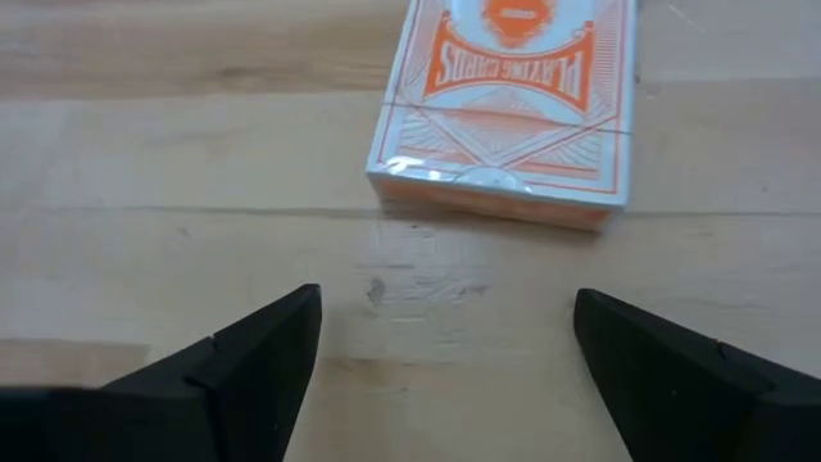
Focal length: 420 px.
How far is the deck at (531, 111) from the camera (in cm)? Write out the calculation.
True size: about 6.6 cm
Edges: (382, 103), (633, 117)
Size in the image = sqrt((633 - 382)^2 + (117 - 103)^2) = 251 px
Distance from the camera = focal length * true size / size in the image = 420 * 6.6 / 251 = 11.0 cm
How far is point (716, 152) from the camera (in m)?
0.116
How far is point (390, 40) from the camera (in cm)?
14.3
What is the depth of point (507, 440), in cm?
10.0
